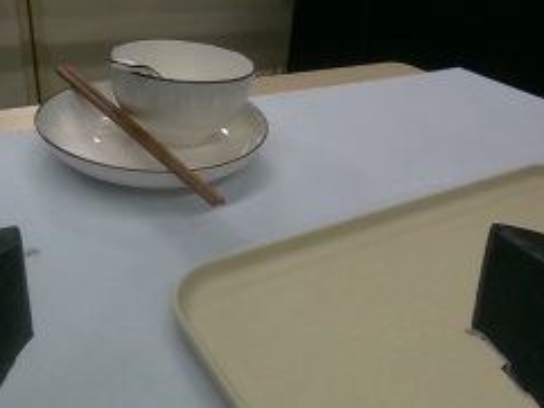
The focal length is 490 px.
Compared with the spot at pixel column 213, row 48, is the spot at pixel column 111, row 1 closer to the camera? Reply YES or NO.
NO
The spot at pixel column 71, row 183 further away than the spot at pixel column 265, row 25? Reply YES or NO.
NO
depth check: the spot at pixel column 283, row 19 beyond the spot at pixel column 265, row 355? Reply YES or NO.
YES
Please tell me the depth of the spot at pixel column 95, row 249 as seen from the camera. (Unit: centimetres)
Roughly 28.4 centimeters.
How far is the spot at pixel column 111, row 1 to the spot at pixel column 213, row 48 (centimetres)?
Just about 124.0 centimeters.
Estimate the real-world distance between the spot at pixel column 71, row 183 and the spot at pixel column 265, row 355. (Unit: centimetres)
They're about 19.5 centimeters apart.
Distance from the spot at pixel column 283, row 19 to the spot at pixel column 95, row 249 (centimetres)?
Looks like 178.1 centimeters.
